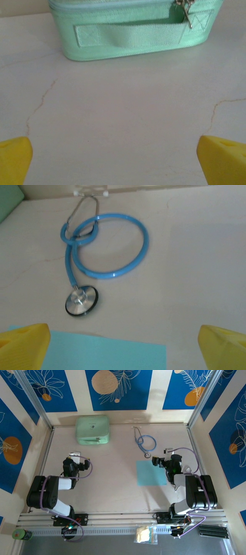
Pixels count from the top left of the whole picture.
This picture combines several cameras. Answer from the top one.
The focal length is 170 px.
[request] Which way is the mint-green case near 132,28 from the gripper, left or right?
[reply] right
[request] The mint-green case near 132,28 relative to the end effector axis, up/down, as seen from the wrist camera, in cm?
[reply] 4.3 cm up
